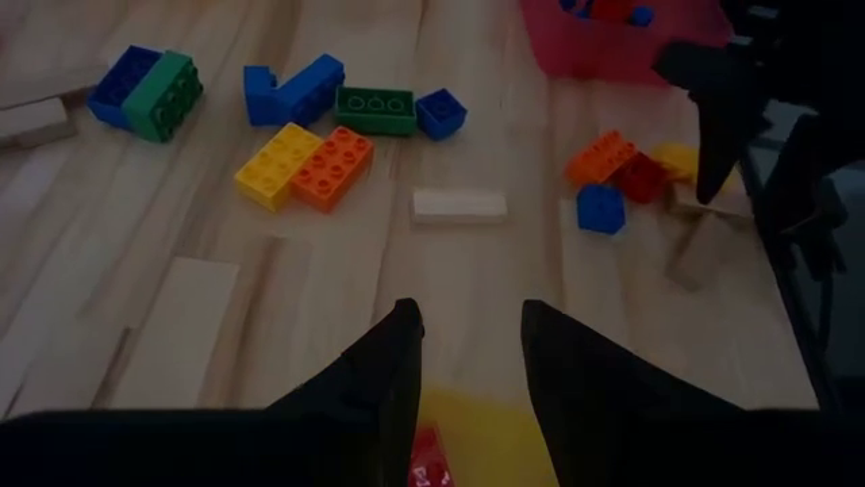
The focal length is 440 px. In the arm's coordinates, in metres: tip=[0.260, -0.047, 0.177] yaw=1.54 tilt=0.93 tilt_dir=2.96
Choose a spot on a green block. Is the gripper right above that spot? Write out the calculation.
Green block: pixel (157, 106)
Where the gripper would land: (393, 439)
Error right in the image ~ -0.183 m
Error up in the image ~ 0.206 m
Image right, in the arm's axes = (cos(yaw), sin(yaw)) = (cos(1.54), sin(1.54)) = (0.031, 1.000)
Image up, in the arm's axes = (-sin(yaw), cos(yaw)) = (-1.000, 0.031)
Move = error right * image right + error up * image up = -0.183 * (0.031, 1.000) + 0.206 * (-1.000, 0.031) = (-0.212, -0.177) m
Target = tip + move = (0.260, -0.047) + (-0.212, -0.177) = (0.048, -0.224) m
Distance to move = sqrt((-0.212)**2 + (-0.177)**2) = 0.276 m
Lined up (within 0.02 m)? 0.276 >= 0.02, so no
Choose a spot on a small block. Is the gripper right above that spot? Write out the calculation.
Small block: pixel (439, 204)
Where the gripper would land: (393, 439)
Error right in the image ~ 0.024 m
Error up in the image ~ 0.161 m
Image right, in the arm's axes = (cos(yaw), sin(yaw)) = (cos(1.54), sin(1.54)) = (0.031, 1.000)
Image up, in the arm's axes = (-sin(yaw), cos(yaw)) = (-1.000, 0.031)
Move = error right * image right + error up * image up = 0.024 * (0.031, 1.000) + 0.161 * (-1.000, 0.031) = (-0.160, 0.029) m
Target = tip + move = (0.260, -0.047) + (-0.160, 0.029) = (0.100, -0.018) m
Distance to move = sqrt((-0.160)**2 + 0.029**2) = 0.163 m
Lined up (within 0.02 m)? 0.163 >= 0.02, so no
